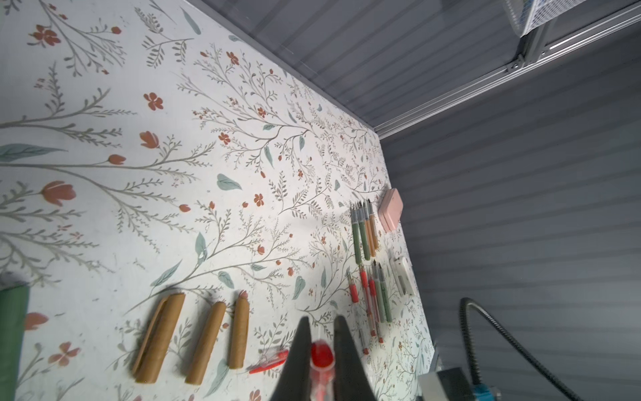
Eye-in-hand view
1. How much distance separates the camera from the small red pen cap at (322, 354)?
7.8cm
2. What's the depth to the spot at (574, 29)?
55.9cm
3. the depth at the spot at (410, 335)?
59.0cm
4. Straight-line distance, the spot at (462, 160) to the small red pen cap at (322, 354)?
80.6cm
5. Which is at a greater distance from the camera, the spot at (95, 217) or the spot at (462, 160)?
The spot at (462, 160)
